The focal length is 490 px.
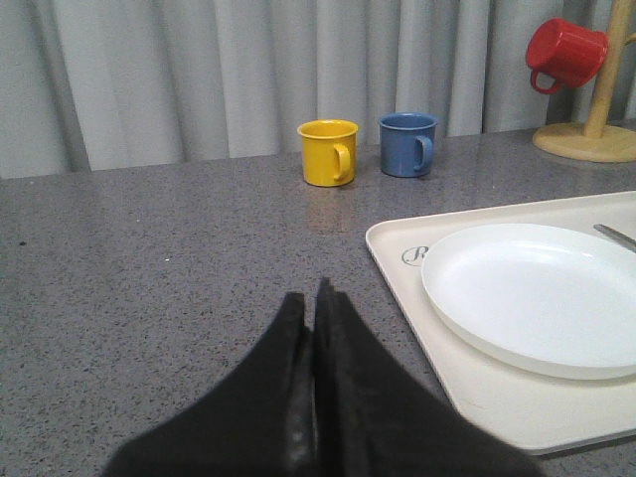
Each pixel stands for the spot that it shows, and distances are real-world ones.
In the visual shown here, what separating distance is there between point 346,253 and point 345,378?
0.385 meters

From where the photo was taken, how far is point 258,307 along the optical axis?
1.291 ft

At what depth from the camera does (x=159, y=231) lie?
52.6 cm

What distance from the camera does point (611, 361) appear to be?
0.320 m

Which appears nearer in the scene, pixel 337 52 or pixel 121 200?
pixel 121 200

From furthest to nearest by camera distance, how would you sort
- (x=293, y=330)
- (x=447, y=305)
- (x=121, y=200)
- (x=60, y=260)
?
(x=121, y=200)
(x=60, y=260)
(x=447, y=305)
(x=293, y=330)

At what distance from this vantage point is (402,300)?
0.376 m

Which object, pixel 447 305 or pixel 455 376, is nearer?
pixel 455 376

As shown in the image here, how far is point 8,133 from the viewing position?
66.0 cm

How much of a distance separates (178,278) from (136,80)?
347 millimetres

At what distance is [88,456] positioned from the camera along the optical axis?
27.7 cm

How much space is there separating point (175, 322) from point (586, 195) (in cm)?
46.6

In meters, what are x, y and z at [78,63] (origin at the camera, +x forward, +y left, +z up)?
(0.636, 0.312, 0.198)

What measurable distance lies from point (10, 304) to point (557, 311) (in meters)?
0.442

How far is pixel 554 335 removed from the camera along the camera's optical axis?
1.135ft

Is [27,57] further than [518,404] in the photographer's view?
Yes

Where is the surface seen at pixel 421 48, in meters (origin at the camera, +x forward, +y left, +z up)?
(0.709, -0.149, 0.243)

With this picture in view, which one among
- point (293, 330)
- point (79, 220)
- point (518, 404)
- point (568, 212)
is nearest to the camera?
point (293, 330)

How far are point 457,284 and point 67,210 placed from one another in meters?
0.456

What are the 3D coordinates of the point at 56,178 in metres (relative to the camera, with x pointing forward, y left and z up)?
(0.684, 0.366, 0.053)

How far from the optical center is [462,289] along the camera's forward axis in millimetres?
399

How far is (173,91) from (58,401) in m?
0.474

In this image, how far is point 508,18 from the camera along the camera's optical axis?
2.403 ft
